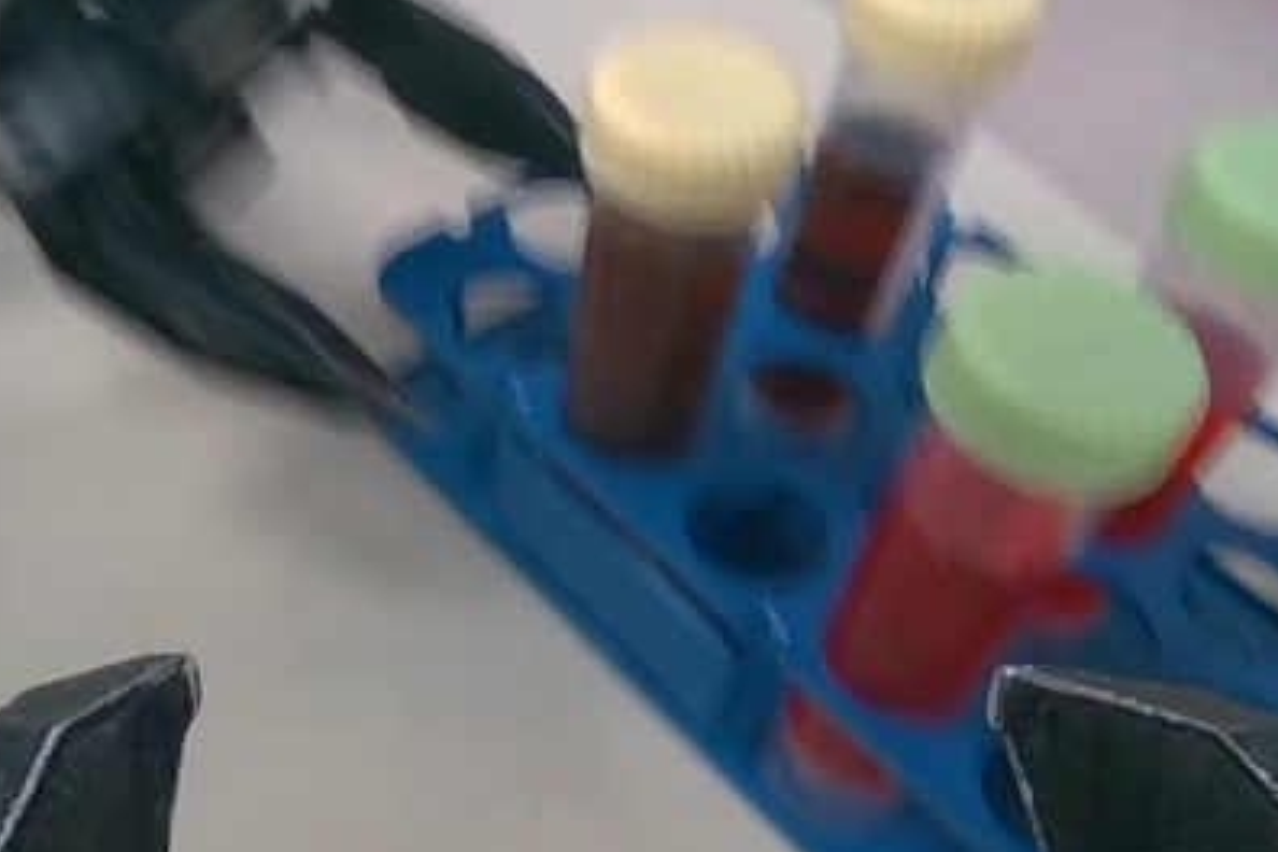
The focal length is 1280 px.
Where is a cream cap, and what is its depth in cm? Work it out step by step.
Pixel: (698, 111)
Endpoints: (589, 110), (802, 146)
Size in pixels = √((802 - 589)² + (146 - 110)²) = 216 px
Actual size ≈ 3.4 cm
Depth = focal length × actual size / size in pixels = 1280 × 3.4 / 216 = 20.1 cm
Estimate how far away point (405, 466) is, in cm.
29.7
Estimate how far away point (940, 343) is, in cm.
17.3
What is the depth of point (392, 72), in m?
0.28
